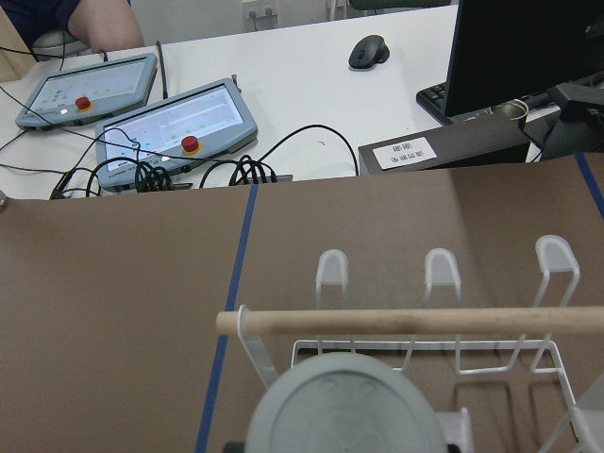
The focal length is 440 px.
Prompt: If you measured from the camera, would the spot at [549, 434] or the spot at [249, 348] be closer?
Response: spot at [249, 348]

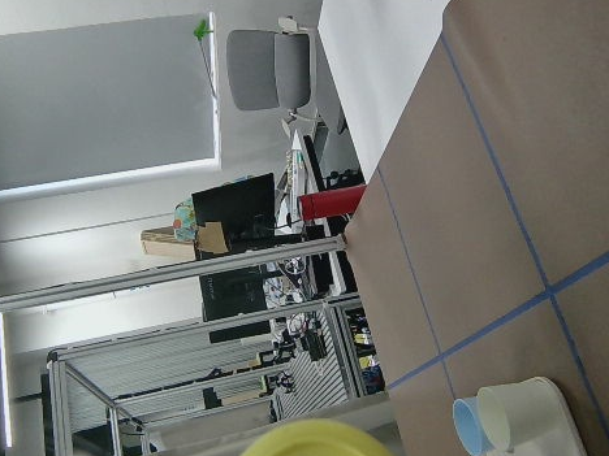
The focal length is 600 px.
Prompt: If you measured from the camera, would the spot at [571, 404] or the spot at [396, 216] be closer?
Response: spot at [571, 404]

